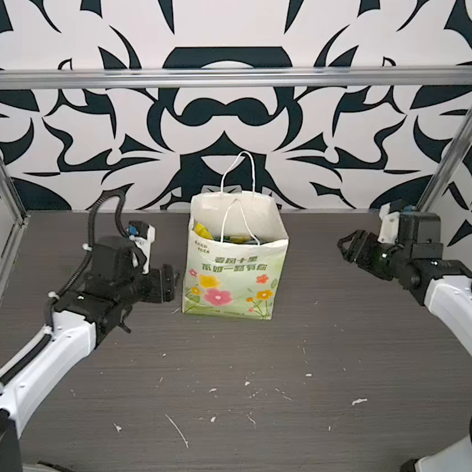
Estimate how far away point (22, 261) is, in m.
1.198
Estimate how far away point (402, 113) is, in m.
1.049
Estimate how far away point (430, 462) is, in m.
0.638
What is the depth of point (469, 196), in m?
1.063
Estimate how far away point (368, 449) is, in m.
0.819
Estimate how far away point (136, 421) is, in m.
0.867
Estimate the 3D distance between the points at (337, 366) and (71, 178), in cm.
85.2
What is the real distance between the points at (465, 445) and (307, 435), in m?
0.352
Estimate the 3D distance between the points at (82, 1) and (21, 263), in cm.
68.6
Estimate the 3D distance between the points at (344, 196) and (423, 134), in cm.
26.3
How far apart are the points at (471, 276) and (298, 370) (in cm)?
42.6
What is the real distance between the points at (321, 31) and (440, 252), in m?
0.528
